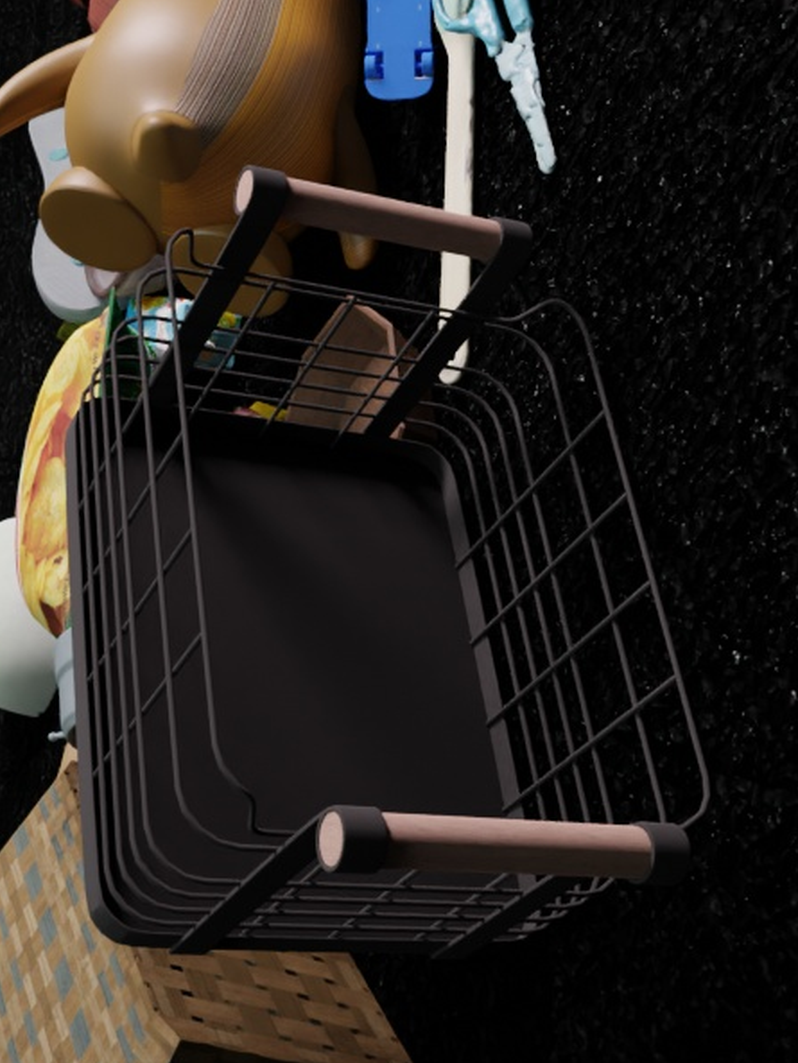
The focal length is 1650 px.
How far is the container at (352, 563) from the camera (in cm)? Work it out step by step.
Endpoints: (386, 198), (386, 953)
Actual span: about 25.1 cm
Apparent span = 953 - 198 = 755 px
Distance = focal length * actual span / apparent span = 1650 * 25.1 / 755 = 54.9 cm
